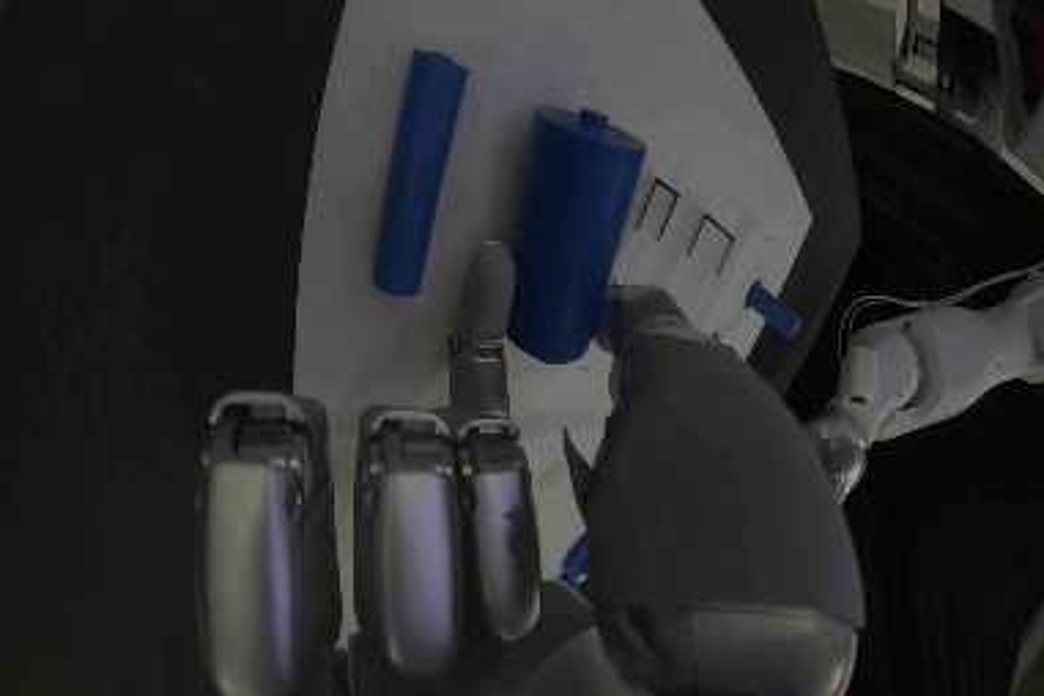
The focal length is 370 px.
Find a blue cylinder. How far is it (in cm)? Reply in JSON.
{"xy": [585, 174], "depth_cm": 9.9}
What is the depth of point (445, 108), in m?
0.08
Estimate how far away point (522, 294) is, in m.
0.12
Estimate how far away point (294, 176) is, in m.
0.08
